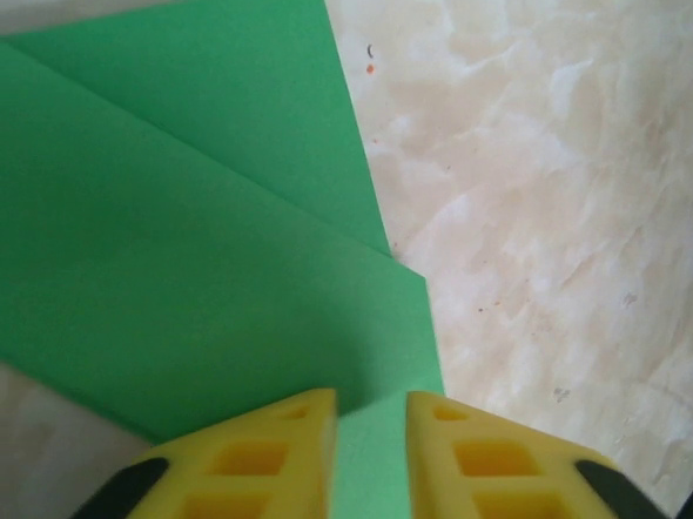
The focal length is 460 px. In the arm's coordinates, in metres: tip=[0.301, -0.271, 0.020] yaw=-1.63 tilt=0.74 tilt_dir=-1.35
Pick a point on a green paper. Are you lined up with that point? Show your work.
Green paper: pixel (200, 275)
Spot straight below the gripper: (354, 399)
Error right in the image: about -0.029 m
Error up in the image: about 0.034 m
Image right, in the arm's axes = (cos(yaw), sin(yaw)) = (cos(-1.63), sin(-1.63)) = (-0.059, -0.998)
Image up, in the arm's axes = (-sin(yaw), cos(yaw)) = (0.998, -0.059)
Move = error right * image right + error up * image up = -0.029 * (-0.059, -0.998) + 0.034 * (0.998, -0.059) = (0.036, 0.027) m
Target = tip + move = (0.301, -0.271) + (0.036, 0.027) = (0.337, -0.244) m
Distance to move = sqrt(0.036^2 + 0.027^2) = 0.045 m
Lined up (within 0.02 m)? 0.045 >= 0.02, so no
